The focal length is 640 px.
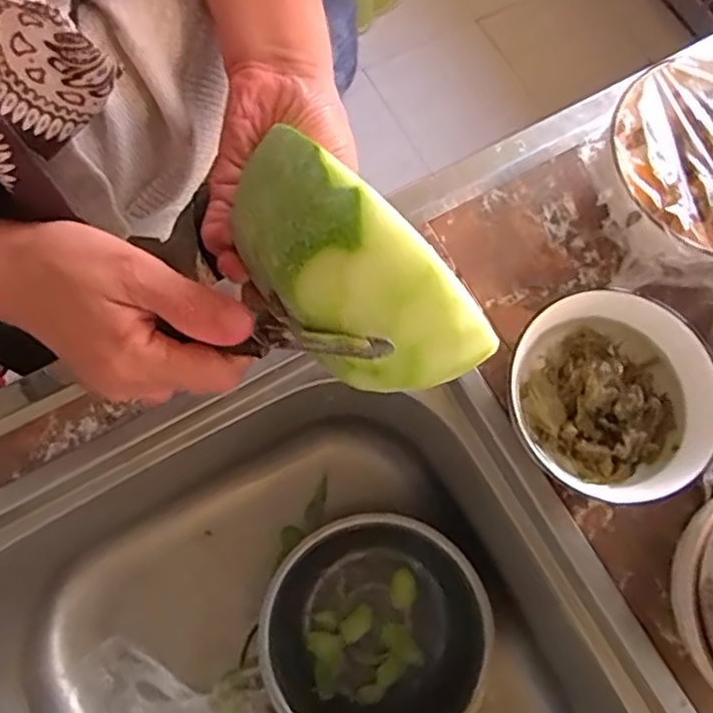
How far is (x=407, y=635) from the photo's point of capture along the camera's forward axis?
1.876 feet

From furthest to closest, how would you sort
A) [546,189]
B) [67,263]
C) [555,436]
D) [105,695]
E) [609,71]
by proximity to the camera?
[609,71] > [105,695] > [546,189] > [555,436] > [67,263]

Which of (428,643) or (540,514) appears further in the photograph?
(428,643)

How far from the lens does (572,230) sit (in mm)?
465

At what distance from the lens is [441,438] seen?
546mm

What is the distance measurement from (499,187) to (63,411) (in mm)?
345

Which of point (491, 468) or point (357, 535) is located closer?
point (491, 468)

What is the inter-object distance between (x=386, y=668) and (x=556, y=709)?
0.139m

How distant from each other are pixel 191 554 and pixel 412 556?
0.629 ft

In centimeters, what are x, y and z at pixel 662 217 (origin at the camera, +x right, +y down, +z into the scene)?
(18.6, -8.5, 38.3)

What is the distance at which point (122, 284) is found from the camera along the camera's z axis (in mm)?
257

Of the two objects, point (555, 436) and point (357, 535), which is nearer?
point (555, 436)

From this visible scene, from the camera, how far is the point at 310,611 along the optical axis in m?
0.573

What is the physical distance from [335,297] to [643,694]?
335mm

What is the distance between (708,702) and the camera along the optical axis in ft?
1.298

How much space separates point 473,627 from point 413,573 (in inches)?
2.57

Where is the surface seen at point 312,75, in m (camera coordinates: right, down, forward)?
(-0.022, -0.145, 0.320)

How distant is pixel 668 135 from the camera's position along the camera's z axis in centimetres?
39.6

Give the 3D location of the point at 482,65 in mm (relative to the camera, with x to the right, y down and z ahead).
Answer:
(301, -698, 1487)

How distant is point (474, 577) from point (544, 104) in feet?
3.990

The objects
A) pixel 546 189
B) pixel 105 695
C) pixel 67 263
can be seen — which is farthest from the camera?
pixel 105 695

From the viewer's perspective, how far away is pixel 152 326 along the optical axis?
0.272 metres

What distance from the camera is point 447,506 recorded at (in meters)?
0.550
